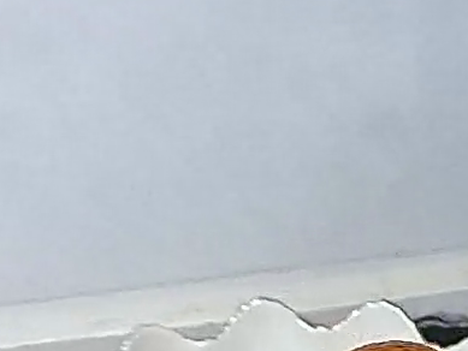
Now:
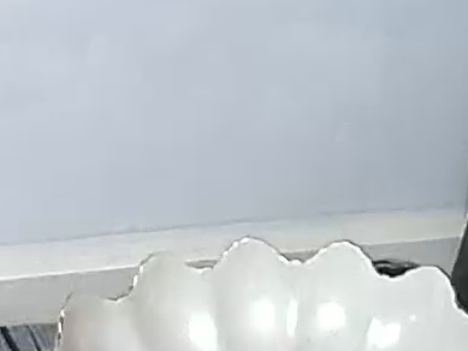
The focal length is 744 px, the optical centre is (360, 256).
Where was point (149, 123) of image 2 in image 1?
[132, 158]
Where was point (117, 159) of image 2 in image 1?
[95, 203]
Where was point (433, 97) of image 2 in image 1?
out of view
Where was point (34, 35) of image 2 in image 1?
out of view
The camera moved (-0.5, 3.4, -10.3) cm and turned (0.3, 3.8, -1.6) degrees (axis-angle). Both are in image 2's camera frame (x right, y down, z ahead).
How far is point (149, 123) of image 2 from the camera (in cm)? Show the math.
Match in image 1: (132, 158)
Lens distortion: too large to triangulate
Estimated depth ≈ 47.3 cm
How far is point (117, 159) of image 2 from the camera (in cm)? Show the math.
Match in image 1: (95, 203)
Lens distortion: too large to triangulate
Estimated depth ≈ 47.9 cm
